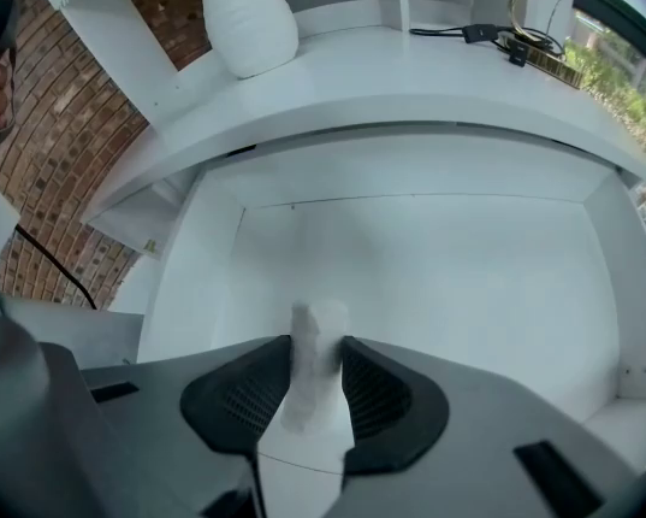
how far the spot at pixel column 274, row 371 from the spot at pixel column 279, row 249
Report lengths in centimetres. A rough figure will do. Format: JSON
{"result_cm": 13}

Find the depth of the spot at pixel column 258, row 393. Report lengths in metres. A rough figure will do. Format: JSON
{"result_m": 0.07}

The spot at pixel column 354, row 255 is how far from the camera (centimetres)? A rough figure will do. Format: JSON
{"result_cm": 18}

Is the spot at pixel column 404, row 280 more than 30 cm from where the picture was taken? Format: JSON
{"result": false}

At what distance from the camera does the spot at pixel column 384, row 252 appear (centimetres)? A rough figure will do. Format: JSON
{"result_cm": 17}

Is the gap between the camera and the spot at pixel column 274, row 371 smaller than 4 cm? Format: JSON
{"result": false}

